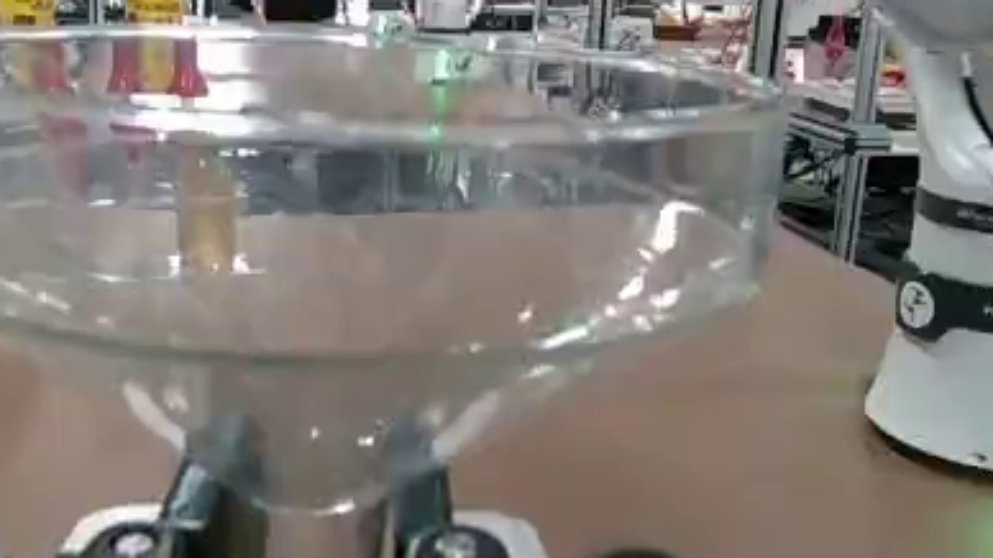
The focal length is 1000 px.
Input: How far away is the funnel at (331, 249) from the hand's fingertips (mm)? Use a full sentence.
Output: The gap between the jaw tips and the funnel at (331, 249) is about 73 millimetres.
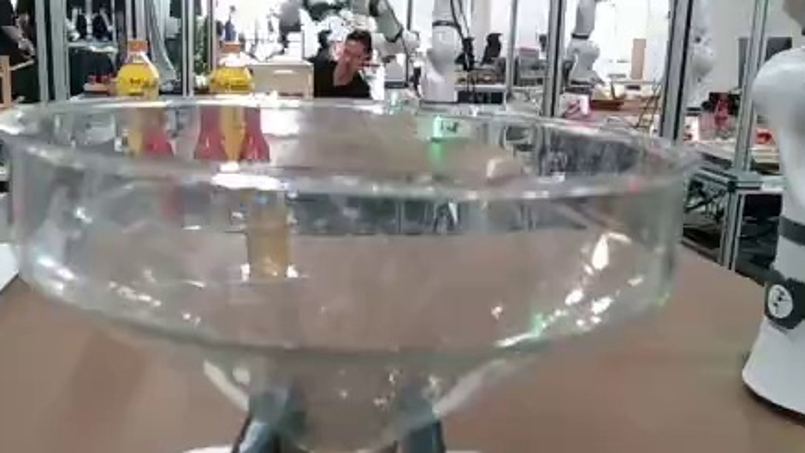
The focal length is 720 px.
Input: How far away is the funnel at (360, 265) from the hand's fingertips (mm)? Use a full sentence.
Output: The gap between the jaw tips and the funnel at (360, 265) is about 72 millimetres.
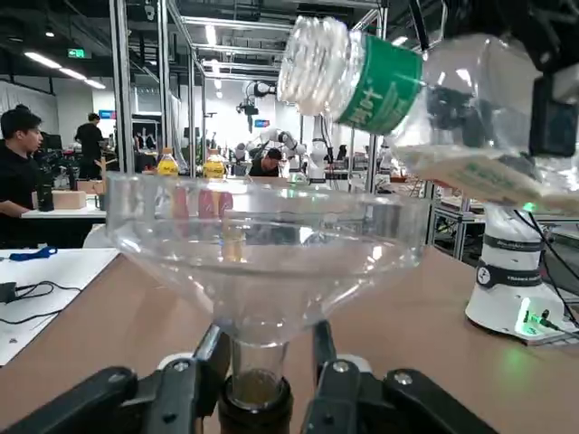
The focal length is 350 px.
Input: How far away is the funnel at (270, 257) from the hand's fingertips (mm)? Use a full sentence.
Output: The gap between the jaw tips and the funnel at (270, 257) is about 74 millimetres.
